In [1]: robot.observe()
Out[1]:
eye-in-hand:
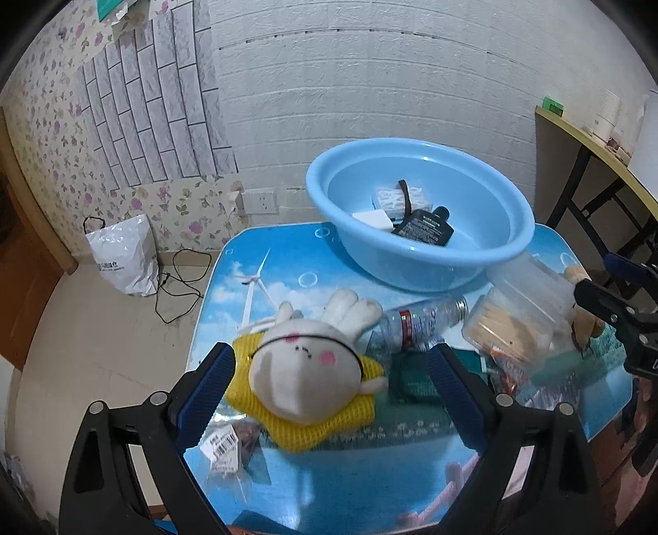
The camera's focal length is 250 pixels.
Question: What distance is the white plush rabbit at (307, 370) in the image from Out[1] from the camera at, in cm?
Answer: The depth is 14.6 cm.

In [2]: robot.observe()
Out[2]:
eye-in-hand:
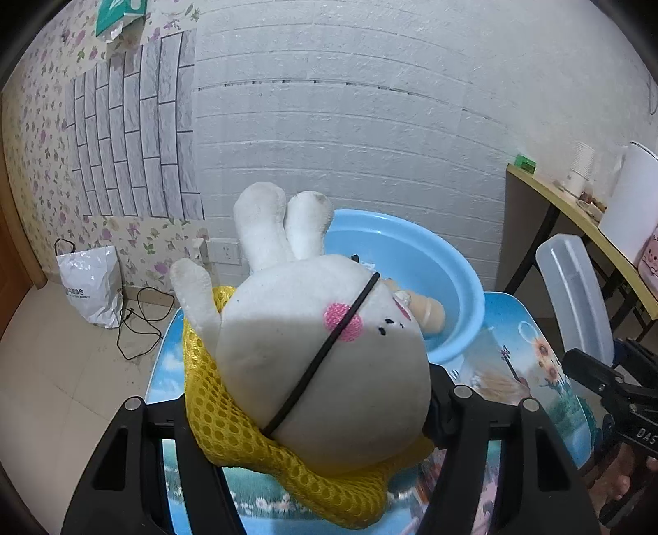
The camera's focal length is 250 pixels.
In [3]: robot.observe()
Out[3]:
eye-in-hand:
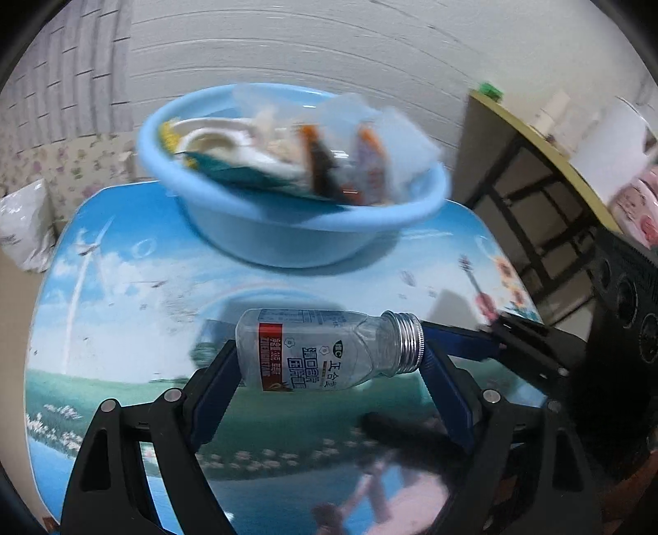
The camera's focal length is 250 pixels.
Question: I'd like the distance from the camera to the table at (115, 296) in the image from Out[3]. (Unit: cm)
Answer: Roughly 14.1 cm.

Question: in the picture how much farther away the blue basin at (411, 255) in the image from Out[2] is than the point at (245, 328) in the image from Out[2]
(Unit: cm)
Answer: 27.2 cm, approximately.

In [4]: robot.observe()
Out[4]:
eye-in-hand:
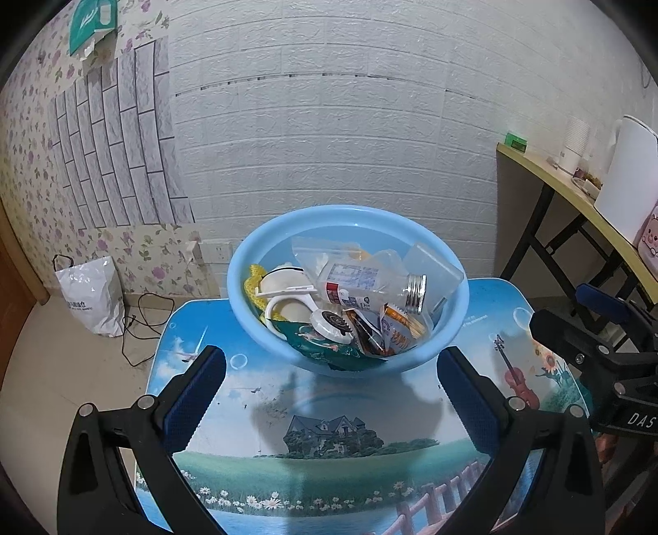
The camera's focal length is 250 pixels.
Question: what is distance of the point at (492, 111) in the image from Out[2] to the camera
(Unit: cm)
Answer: 45.6 cm, roughly.

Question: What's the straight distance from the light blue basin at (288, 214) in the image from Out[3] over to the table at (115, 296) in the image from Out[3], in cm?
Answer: I'd say 15.8 cm.

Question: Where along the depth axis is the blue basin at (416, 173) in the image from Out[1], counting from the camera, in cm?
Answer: Somewhere near 33.1 cm.

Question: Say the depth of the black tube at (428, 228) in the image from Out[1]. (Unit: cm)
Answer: Somewhere near 28.4 cm.

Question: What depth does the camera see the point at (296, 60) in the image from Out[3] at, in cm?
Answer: Roughly 41.0 cm from the viewpoint.

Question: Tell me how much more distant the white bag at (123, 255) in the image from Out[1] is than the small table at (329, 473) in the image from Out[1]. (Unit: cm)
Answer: Estimated 64.1 cm.

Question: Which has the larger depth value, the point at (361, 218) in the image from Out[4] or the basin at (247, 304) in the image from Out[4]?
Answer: That would be the point at (361, 218) in the image from Out[4].

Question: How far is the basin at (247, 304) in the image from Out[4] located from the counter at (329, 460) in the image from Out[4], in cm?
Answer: ~16.5 cm

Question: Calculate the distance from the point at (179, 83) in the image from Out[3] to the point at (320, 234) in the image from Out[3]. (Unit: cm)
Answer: The distance is about 60.3 cm.

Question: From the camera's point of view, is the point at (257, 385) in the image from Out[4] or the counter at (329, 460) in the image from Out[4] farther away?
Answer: The point at (257, 385) in the image from Out[4] lies farther out.

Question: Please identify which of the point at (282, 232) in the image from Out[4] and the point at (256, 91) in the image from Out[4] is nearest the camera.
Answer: The point at (282, 232) in the image from Out[4], I think.

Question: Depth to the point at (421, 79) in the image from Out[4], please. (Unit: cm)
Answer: I'd say 43.4 cm.

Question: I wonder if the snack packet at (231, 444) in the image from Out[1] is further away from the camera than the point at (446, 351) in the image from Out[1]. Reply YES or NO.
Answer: YES

